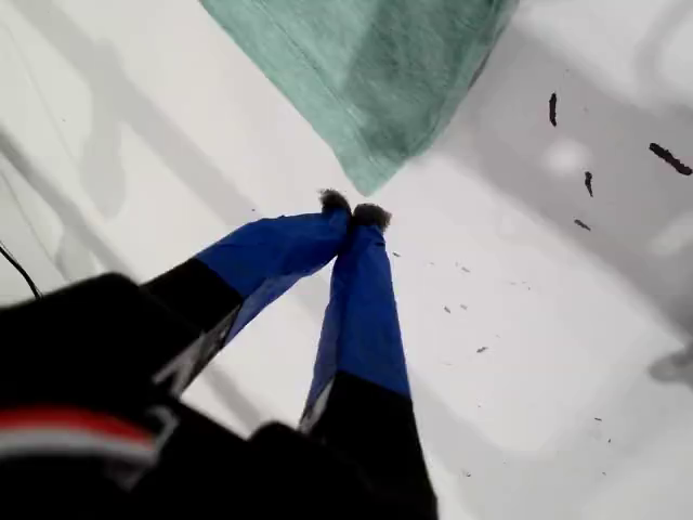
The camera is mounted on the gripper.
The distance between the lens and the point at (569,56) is 16.3cm.
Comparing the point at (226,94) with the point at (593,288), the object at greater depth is the point at (226,94).
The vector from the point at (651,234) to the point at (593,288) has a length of 3.1cm.
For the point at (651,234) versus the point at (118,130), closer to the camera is the point at (651,234).
